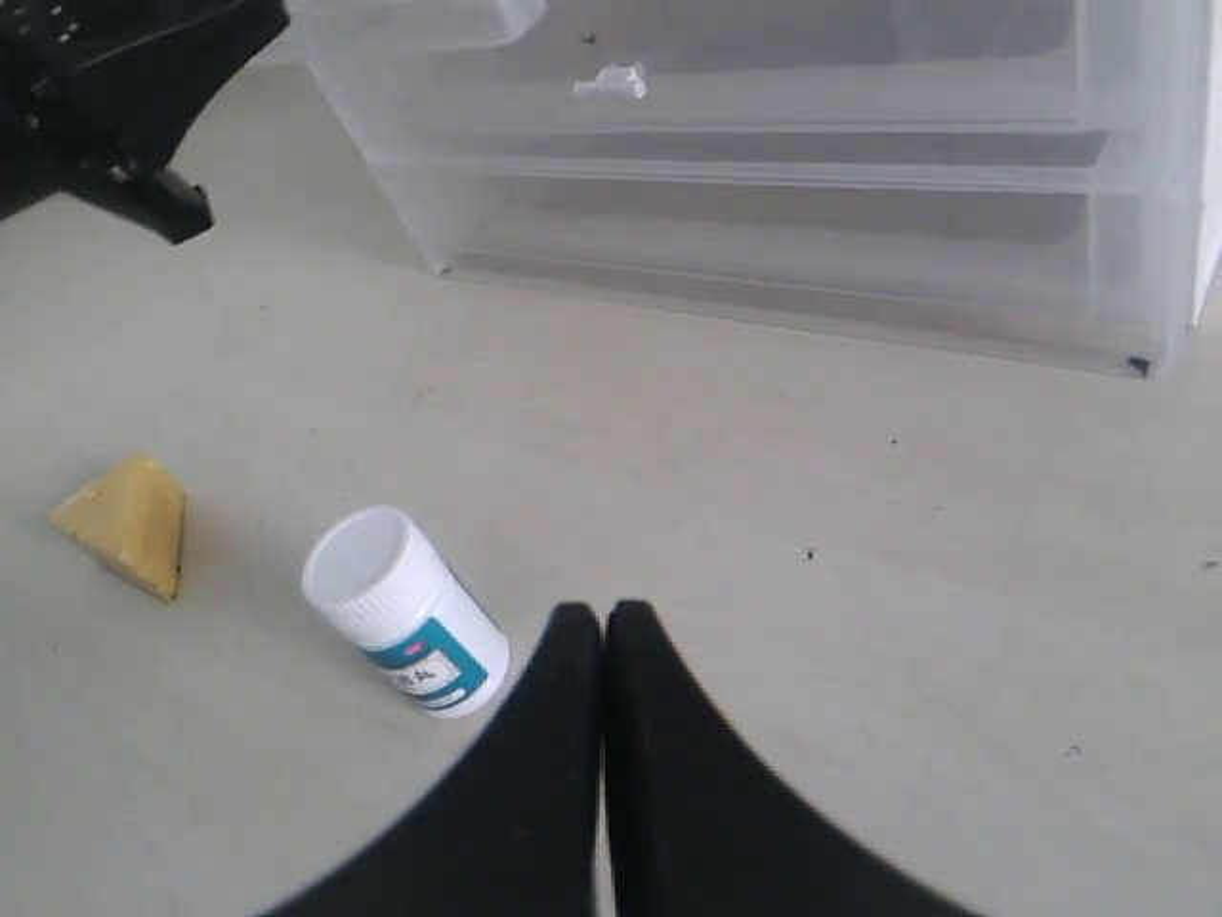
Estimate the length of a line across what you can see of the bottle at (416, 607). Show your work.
True span ≈ 3.4 cm
Opposite edges: (366, 658), (453, 572)
Span in pixels = sqrt((453 - 366)^2 + (658 - 572)^2) = 122 px
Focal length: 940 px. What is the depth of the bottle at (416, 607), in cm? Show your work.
Distance from the camera = focal length * true span / span in pixels = 940 * 3.4 / 122 = 26.2 cm
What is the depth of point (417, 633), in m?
0.266
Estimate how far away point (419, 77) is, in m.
0.415
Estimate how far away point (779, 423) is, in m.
0.350
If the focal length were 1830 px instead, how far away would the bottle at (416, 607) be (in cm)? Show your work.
Distance from the camera = focal length * true span / span in pixels = 1830 * 3.4 / 122 = 51.0 cm
